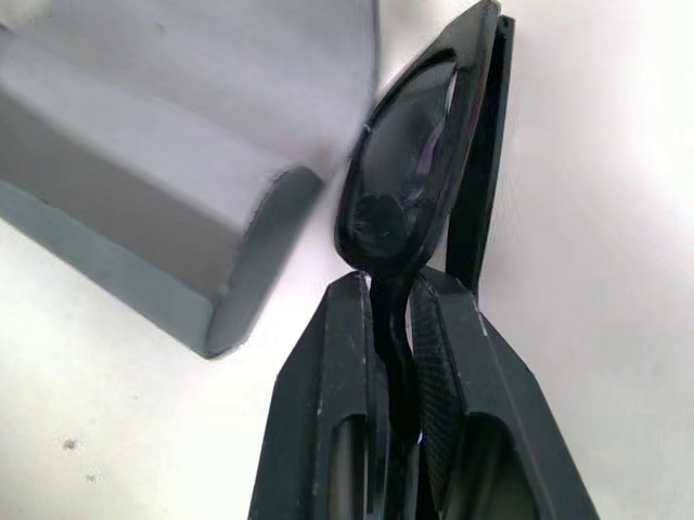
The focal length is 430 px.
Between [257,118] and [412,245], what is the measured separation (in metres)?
0.085

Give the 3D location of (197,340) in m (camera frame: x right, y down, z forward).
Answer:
(-0.039, 0.022, 0.115)

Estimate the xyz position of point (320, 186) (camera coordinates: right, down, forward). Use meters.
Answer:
(-0.007, -0.023, 0.134)

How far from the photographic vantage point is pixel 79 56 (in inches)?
6.68

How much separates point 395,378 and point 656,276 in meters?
0.081

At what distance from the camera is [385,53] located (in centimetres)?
13.7

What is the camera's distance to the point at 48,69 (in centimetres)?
17.2

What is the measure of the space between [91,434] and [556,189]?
0.546 feet

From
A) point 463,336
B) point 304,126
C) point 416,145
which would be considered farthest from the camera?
point 304,126

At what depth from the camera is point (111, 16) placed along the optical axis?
6.67 inches

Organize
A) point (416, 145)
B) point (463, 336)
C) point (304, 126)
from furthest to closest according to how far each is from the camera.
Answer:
point (304, 126) > point (416, 145) > point (463, 336)

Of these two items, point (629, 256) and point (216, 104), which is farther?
point (216, 104)

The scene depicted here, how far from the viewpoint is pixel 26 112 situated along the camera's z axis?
0.171 m

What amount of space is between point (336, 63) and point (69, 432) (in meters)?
0.154

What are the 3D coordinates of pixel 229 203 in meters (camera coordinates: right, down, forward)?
(-0.037, -0.018, 0.141)

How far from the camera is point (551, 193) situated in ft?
0.394

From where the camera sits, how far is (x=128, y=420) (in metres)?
0.140

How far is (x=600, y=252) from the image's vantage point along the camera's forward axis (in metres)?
0.116

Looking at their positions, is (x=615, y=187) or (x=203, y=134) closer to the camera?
(x=615, y=187)

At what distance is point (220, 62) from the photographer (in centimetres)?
15.3

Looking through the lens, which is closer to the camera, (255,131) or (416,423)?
(416,423)

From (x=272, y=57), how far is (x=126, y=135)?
62 millimetres

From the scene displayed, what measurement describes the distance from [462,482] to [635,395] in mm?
74
